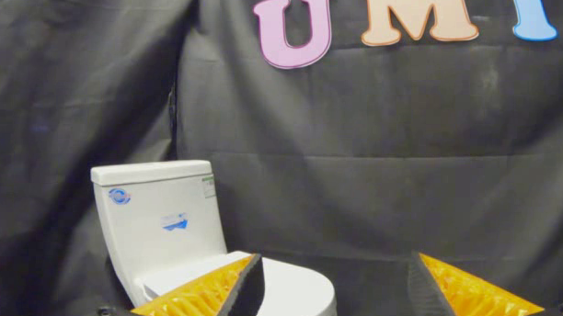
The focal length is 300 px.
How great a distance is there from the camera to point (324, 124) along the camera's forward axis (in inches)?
34.26

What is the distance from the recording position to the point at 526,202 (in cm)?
61.7

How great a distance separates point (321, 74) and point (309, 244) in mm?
608

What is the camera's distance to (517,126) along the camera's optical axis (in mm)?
609

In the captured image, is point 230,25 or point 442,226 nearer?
point 442,226

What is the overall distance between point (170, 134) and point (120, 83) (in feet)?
0.966

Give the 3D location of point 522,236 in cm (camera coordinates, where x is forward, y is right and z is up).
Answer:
(62.3, 66.3, -27.5)

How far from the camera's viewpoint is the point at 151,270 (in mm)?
691

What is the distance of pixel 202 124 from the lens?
105.0cm

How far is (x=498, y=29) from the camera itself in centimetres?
57.7

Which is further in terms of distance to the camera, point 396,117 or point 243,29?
point 243,29

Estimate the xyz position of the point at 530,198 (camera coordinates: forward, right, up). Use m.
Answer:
(0.611, 0.667, -0.144)

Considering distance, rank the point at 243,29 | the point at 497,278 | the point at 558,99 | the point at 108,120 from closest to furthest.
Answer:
the point at 558,99 → the point at 497,278 → the point at 108,120 → the point at 243,29

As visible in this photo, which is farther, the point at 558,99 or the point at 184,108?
the point at 184,108

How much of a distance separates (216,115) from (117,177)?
0.483 meters

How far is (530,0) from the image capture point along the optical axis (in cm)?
50.2

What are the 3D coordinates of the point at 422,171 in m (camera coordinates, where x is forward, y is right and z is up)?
(0.751, 0.379, -0.045)

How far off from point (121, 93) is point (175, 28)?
346mm

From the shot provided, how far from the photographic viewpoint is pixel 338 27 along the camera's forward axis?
0.798 m

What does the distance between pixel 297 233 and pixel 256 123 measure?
428 millimetres

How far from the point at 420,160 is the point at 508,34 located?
482 mm

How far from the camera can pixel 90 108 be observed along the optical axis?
78.5cm

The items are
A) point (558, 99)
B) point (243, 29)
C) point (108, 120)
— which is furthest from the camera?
point (243, 29)
